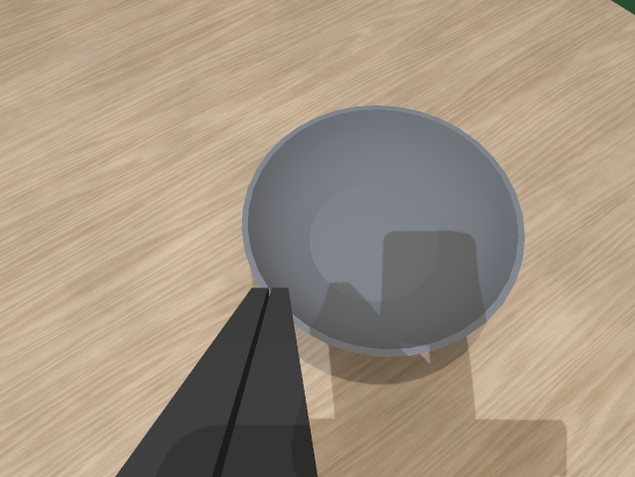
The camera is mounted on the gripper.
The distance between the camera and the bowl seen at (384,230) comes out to 0.212 m.
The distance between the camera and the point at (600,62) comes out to 0.263 m.
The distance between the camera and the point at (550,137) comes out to 0.238 m.
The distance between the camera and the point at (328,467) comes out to 0.168 m.
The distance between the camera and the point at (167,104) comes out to 0.263 m.
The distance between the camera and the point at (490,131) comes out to 0.242 m.
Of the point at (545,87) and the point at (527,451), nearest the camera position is the point at (527,451).
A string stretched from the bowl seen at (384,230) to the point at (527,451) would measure 0.124 m.
